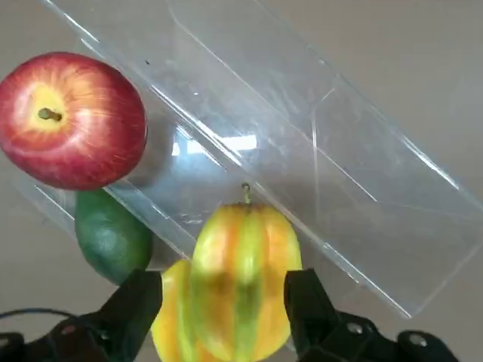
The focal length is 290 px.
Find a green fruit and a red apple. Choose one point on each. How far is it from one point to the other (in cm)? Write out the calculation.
Green fruit: at (115, 240), depth: about 23.2 cm
Red apple: at (72, 120), depth: about 14.9 cm
Offset in the image plane: about 8.0 cm
Depth offset = 23.2 - 14.9 = 8.3 cm
Distance = sqrt(offset in the image plane^2 + depth offset^2) = sqrt(8.0^2 + 8.3^2) = 11.5 cm
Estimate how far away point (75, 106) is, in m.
0.15
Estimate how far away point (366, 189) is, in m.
0.31
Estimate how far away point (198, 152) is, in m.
0.31
